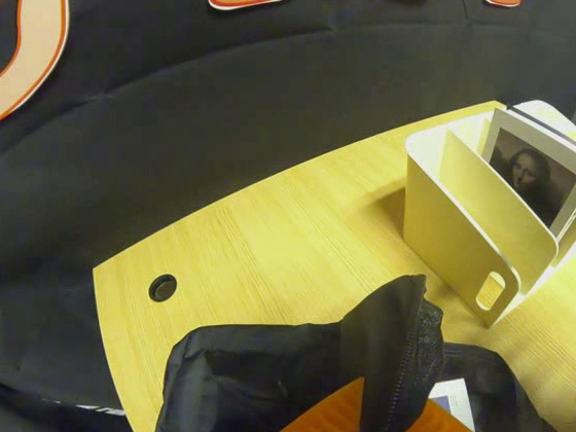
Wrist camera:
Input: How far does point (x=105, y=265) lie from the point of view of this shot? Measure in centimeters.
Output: 60.1 cm
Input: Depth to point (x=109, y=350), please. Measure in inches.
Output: 17.9 in
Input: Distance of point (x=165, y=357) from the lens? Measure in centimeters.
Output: 42.6 cm
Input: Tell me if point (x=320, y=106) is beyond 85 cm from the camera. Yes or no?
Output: no
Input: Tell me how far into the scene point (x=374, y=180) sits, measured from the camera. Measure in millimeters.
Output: 616 mm
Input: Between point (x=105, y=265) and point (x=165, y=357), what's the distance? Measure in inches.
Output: 11.3 in
